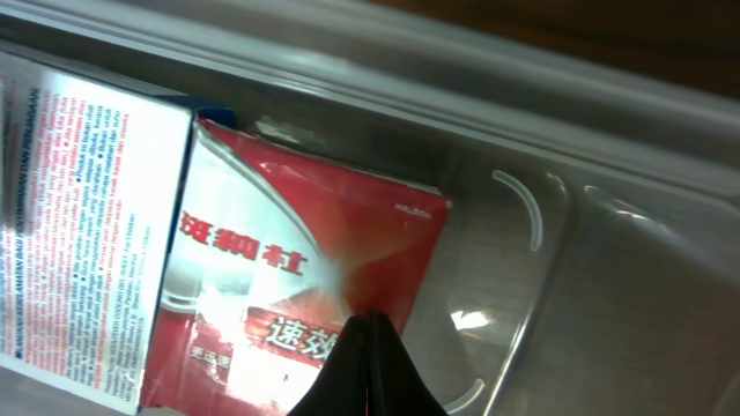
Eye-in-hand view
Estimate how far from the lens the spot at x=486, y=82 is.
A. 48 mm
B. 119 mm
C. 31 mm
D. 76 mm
B. 119 mm
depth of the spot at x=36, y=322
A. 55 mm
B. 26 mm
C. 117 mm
C. 117 mm
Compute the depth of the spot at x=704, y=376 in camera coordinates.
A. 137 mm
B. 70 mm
A. 137 mm
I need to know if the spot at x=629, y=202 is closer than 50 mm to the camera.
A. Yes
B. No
B. No
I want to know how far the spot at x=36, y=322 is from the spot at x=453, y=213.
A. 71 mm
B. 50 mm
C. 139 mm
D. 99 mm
C. 139 mm
